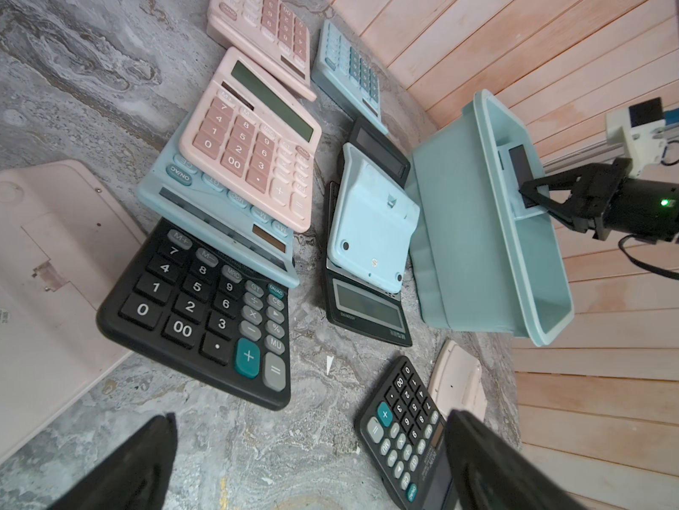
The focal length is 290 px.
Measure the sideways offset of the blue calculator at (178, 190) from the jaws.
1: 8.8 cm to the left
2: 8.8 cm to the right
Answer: 1
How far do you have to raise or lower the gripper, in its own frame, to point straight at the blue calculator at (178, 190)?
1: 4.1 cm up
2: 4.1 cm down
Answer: 1
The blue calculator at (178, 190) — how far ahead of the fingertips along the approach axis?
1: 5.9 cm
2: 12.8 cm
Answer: 2
